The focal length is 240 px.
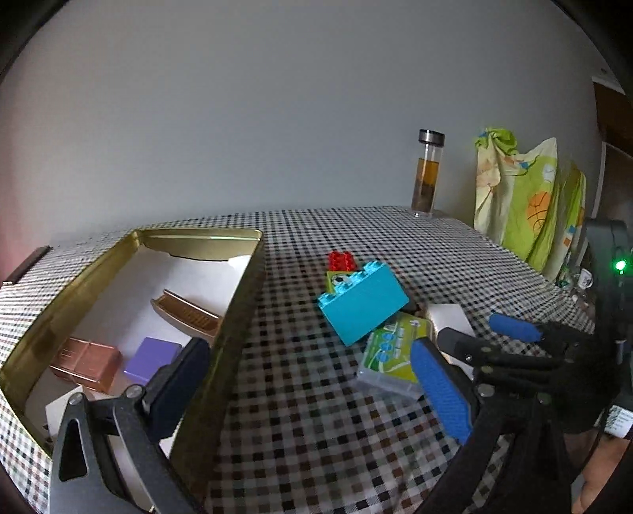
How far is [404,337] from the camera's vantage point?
0.559 feet

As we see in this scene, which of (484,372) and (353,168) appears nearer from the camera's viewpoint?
(484,372)

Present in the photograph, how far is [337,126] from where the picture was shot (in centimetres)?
44.5

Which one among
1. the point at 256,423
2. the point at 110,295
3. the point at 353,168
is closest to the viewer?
the point at 256,423

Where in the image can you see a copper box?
(85, 361)

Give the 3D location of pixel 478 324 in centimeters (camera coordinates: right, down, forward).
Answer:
(19.3, 6.1, 22.1)

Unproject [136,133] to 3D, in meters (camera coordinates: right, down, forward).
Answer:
(-0.347, -0.275, 0.333)

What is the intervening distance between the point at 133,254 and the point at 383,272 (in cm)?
31.4

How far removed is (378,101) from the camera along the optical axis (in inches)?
16.94

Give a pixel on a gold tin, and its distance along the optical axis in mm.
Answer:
[237, 300], 173 mm

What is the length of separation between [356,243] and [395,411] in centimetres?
27.4

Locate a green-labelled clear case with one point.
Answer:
[395, 352]

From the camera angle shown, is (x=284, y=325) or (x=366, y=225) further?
(x=366, y=225)

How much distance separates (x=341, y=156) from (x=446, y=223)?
11.91 inches

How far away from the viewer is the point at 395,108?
448mm

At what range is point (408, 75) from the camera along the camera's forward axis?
404 millimetres

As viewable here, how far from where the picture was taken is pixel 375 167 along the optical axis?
516 millimetres

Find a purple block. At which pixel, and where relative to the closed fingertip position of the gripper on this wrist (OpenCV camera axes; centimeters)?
[152, 357], offset (-11.3, 2.8, 0.9)

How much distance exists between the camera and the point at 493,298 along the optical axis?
260 mm

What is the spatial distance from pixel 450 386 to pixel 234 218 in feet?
1.507

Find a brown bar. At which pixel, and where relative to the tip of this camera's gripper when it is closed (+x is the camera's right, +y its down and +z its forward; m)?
[186, 312], offset (-0.108, 0.003, 0.060)

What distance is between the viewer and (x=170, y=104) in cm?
32.9

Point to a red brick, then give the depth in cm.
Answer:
(340,261), 28.2 cm
